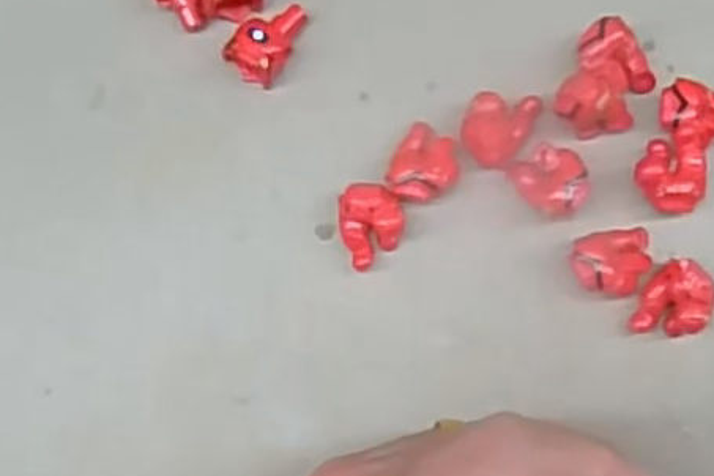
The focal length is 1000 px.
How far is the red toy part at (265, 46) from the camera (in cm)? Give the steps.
Edge pixels: (296, 4), (251, 83)
Physical size ≈ 2.7 cm
Size in pixels = √((296 - 251)² + (83 - 4)²) = 91 px
Depth = focal length · physical size / size in pixels = 1000 · 2.7 / 91 = 29.7 cm
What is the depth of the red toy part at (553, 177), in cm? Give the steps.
Edge pixels: (506, 173), (588, 173)
Physical size ≈ 2.3 cm
Size in pixels = 588 - 506 = 82 px
Depth = focal length · physical size / size in pixels = 1000 · 2.3 / 82 = 28.0 cm
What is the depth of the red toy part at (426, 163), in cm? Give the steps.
Edge pixels: (442, 134), (406, 202)
Physical size ≈ 2.2 cm
Size in pixels = √((442 - 406)² + (202 - 134)²) = 77 px
Depth = focal length · physical size / size in pixels = 1000 · 2.2 / 77 = 28.6 cm
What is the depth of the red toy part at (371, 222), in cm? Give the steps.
Edge pixels: (364, 182), (364, 272)
Physical size ≈ 2.6 cm
Size in pixels = 272 - 182 = 90 px
Depth = focal length · physical size / size in pixels = 1000 · 2.6 / 90 = 28.9 cm
